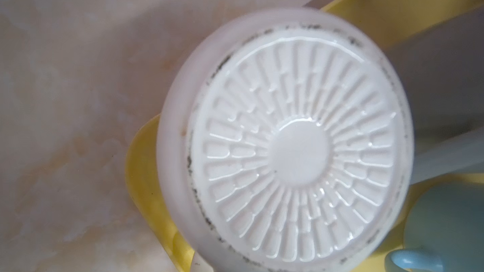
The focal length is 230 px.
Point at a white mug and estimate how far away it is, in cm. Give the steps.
Position in the image: (292, 156)
Edges: (163, 197), (412, 155)
Apparent span = √((412 − 163)² + (197 − 155)²) = 253 px
Physical span ≈ 8.8 cm
Distance = focal length × physical span / apparent span = 230 × 8.8 / 253 = 8.0 cm
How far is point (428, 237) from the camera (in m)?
0.159
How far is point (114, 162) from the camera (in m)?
0.149
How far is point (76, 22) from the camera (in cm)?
14.2
